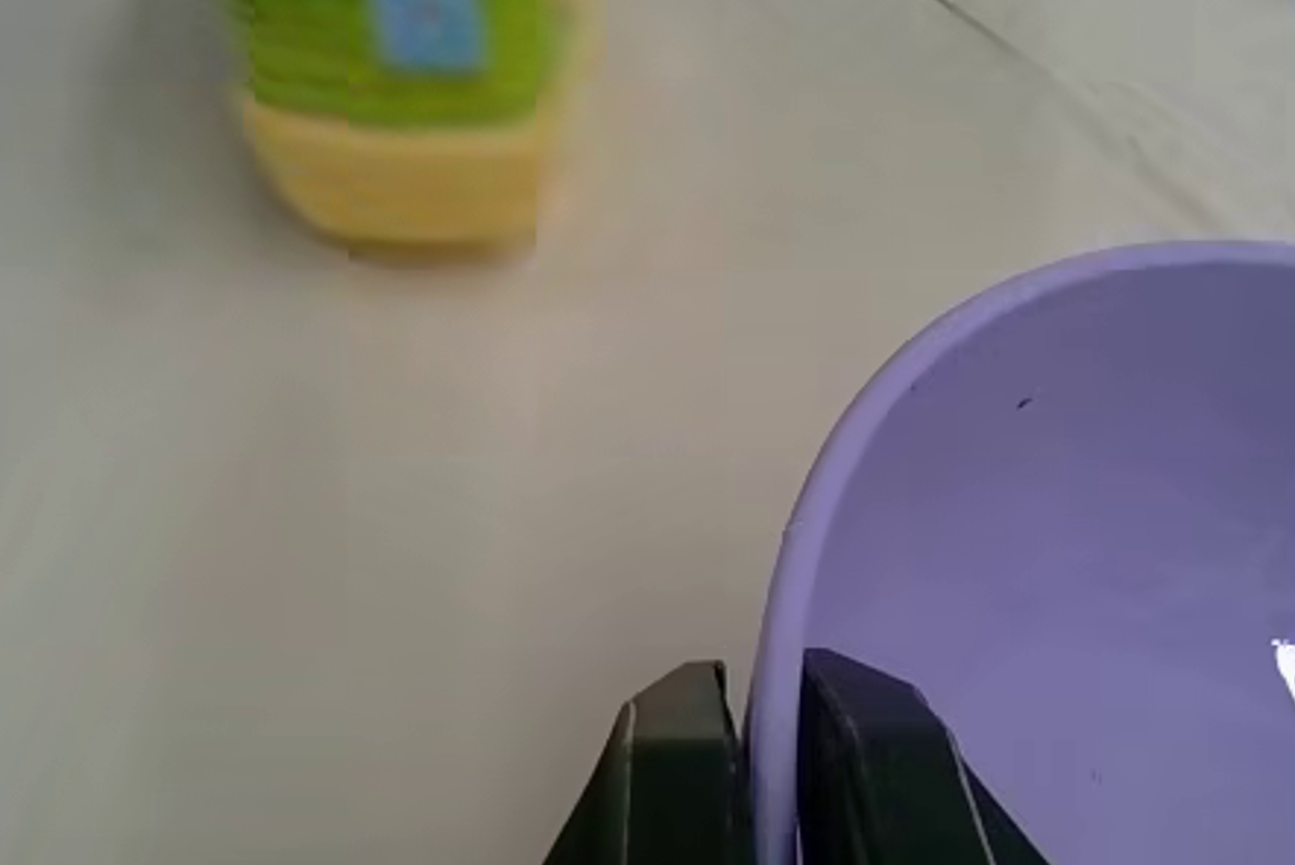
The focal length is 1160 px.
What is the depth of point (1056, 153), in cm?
28.0
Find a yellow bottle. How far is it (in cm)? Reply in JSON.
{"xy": [402, 19], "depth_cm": 17.8}
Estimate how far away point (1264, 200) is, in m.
0.281
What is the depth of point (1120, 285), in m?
0.110
